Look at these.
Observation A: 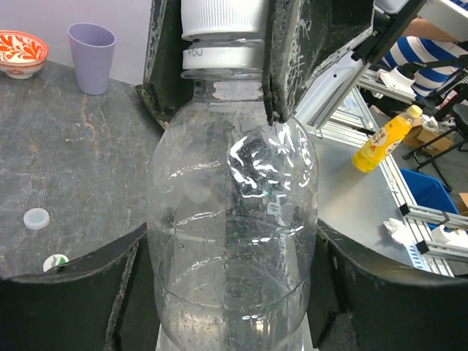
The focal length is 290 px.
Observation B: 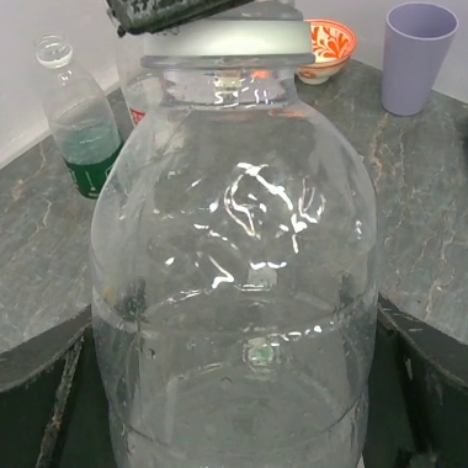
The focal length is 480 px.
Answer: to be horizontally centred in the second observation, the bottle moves right.
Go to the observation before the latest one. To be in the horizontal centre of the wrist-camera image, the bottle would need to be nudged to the left.
